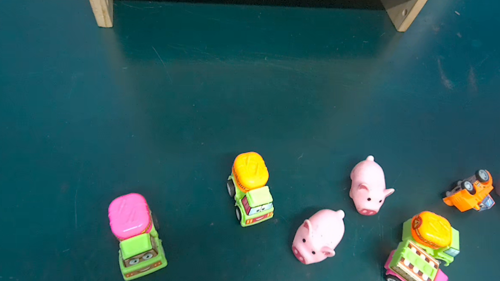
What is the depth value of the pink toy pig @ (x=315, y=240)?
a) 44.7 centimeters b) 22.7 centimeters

b

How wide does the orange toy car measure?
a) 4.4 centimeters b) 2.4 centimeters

a

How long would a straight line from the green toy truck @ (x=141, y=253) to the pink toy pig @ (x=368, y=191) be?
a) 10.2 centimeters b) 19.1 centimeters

b

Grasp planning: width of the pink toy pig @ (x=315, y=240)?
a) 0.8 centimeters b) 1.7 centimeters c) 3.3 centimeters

c

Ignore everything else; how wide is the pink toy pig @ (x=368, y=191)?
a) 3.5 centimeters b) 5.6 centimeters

a

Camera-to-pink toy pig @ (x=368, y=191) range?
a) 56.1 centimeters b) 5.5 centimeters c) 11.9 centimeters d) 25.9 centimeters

d

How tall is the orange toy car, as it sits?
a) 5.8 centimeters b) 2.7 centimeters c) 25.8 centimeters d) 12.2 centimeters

b

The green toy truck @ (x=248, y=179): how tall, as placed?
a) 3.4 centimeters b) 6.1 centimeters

a

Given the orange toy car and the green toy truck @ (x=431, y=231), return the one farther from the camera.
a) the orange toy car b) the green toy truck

a

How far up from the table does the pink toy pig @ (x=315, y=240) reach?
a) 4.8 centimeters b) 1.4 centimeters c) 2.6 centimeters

c

